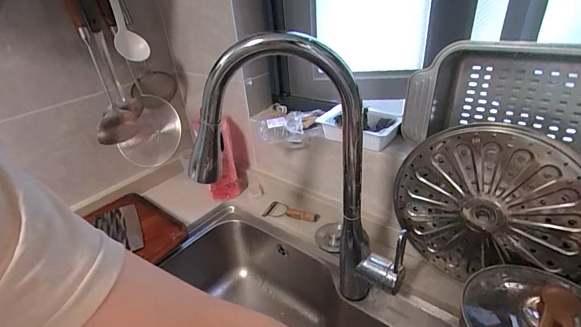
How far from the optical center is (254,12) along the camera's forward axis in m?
0.802

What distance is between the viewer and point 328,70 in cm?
39.6

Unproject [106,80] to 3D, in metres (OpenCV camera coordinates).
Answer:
(-0.418, -0.188, 0.717)

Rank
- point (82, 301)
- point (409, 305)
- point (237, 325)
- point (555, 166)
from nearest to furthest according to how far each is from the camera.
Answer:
1. point (82, 301)
2. point (237, 325)
3. point (555, 166)
4. point (409, 305)

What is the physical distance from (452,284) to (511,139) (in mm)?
277

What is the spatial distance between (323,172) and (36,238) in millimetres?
590

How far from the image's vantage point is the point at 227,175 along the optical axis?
0.871m

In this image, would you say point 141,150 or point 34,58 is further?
point 141,150

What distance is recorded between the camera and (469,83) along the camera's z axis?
1.724ft

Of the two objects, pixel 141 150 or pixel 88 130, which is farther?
pixel 141 150

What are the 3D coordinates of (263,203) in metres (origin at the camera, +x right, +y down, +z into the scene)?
(-0.071, 0.106, 0.830)

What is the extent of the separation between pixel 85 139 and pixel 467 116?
83.7 cm

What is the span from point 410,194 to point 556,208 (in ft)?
0.657

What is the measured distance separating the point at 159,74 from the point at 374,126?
1.875 ft

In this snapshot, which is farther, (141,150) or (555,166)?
(141,150)

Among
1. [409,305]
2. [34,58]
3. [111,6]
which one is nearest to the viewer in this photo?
[409,305]

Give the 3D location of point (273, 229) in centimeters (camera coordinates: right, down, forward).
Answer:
(-4.1, 16.1, 76.8)

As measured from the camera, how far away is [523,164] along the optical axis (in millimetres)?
444

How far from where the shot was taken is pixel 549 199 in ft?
1.444

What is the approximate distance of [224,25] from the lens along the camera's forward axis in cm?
74.4

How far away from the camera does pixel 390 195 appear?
62.6 centimetres

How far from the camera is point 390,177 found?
2.014 ft

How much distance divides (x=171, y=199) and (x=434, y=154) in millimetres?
653
